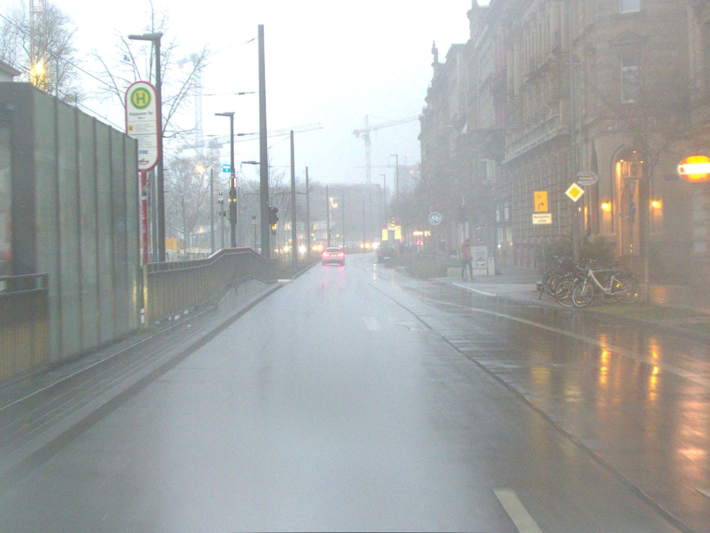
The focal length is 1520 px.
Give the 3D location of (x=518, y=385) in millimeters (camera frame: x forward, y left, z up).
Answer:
(44215, -4756, -3426)

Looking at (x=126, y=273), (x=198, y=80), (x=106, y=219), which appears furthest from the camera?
(x=198, y=80)

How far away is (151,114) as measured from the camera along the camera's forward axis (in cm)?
2351

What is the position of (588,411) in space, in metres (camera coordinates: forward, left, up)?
(44.09, -6.77, -4.16)

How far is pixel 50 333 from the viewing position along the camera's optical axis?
1336 centimetres

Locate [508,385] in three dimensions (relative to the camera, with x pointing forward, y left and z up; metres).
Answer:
(44.20, -4.47, -3.42)

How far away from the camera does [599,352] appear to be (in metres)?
44.9

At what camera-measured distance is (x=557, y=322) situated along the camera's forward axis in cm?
4584

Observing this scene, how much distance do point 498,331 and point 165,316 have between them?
23.6 m

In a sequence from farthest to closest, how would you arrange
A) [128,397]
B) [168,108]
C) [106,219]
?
[168,108]
[106,219]
[128,397]

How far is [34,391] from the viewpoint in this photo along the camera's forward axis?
42.4 feet

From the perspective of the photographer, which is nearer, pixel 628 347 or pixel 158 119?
pixel 158 119

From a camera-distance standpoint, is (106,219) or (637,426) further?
(637,426)

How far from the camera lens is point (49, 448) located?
10550mm

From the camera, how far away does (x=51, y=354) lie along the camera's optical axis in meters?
13.3

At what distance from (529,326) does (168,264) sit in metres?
23.5

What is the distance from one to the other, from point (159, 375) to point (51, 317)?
10.5 feet

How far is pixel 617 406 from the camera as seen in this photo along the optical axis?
43.8m

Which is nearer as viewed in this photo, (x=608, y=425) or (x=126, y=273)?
(x=126, y=273)

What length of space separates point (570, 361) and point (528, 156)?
19.8ft

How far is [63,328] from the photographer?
1358 centimetres

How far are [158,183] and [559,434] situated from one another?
980 inches

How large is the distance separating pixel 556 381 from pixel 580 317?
273 centimetres
